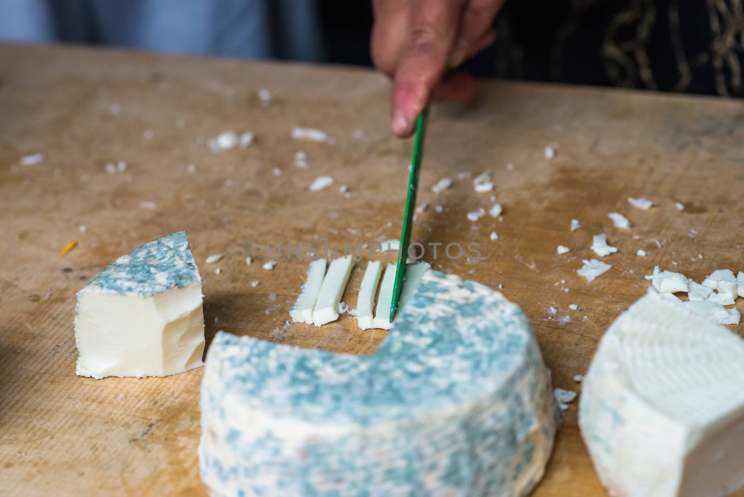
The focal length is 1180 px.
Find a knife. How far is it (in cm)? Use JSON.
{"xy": [409, 209], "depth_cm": 69.4}
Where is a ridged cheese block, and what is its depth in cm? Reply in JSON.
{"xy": [142, 313], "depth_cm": 64.9}
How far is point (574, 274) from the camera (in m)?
0.720
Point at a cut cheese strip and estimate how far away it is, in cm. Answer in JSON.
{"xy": [332, 291], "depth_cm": 70.8}
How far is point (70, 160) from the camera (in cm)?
88.2
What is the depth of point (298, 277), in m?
0.733
